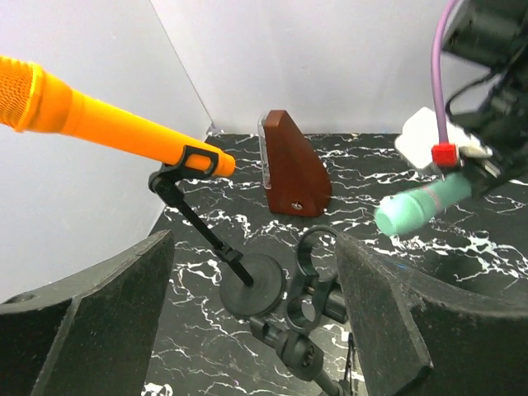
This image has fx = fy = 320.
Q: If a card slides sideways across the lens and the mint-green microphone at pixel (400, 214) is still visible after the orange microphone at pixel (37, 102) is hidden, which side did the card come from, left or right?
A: left
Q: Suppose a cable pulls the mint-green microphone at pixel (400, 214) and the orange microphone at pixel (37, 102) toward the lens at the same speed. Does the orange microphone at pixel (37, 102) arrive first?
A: yes
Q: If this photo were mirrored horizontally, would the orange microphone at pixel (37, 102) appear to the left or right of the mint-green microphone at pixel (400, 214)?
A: right
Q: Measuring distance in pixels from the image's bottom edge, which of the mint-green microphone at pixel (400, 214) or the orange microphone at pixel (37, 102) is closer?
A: the mint-green microphone
